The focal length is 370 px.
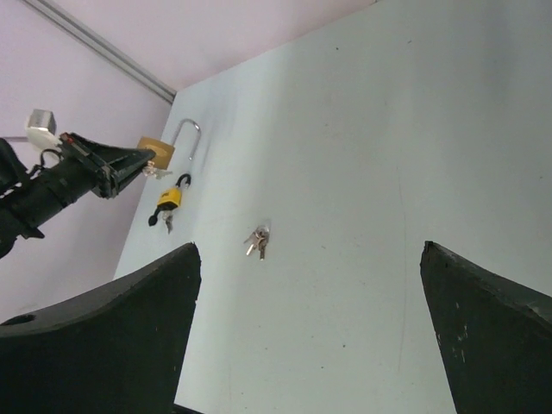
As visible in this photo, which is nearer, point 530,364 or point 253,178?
point 530,364

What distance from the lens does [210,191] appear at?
2.445 feet

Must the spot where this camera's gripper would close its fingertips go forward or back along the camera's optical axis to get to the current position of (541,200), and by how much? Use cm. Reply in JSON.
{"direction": "forward", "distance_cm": 20.9}

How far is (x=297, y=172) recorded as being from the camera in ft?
1.988

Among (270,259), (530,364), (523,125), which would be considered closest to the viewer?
(530,364)

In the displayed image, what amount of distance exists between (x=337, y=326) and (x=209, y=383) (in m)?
0.230

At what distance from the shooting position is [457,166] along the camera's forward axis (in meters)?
0.431

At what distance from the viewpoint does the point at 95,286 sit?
2.912ft

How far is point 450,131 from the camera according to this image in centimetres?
45.6

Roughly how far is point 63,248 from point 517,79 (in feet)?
2.951

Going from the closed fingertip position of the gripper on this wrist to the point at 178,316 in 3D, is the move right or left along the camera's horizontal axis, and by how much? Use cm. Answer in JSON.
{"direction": "left", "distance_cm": 4.6}

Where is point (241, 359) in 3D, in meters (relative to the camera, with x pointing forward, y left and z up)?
(0.533, 0.048, -0.217)

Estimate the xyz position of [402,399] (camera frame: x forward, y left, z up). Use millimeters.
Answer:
(375, -132, -202)

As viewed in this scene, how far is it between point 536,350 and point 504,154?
401 millimetres

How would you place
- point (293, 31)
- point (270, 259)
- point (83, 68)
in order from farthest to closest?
point (83, 68)
point (293, 31)
point (270, 259)

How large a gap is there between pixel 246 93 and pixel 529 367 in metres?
0.788

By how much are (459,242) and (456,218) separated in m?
0.029

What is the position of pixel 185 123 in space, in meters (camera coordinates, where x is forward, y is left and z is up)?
(0.922, 0.218, 0.201)

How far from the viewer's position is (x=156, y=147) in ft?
2.101

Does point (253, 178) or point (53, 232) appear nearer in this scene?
point (253, 178)

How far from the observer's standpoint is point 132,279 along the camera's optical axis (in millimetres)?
107

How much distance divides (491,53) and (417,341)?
0.376 meters

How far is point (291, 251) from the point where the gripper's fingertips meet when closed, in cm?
40.5

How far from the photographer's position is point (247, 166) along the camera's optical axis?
696mm

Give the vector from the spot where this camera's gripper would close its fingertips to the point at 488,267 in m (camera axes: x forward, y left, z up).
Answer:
(0.219, -0.208, -0.046)

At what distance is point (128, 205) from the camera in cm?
96.4

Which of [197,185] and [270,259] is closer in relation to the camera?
[270,259]
